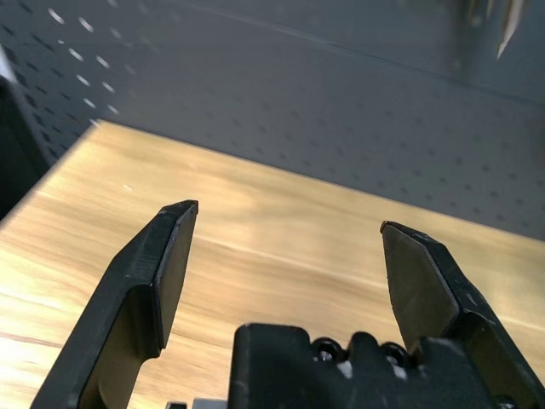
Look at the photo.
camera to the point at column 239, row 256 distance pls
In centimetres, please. 24.7cm.
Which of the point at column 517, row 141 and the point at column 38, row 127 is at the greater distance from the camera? The point at column 38, row 127.
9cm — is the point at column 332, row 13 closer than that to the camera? No.
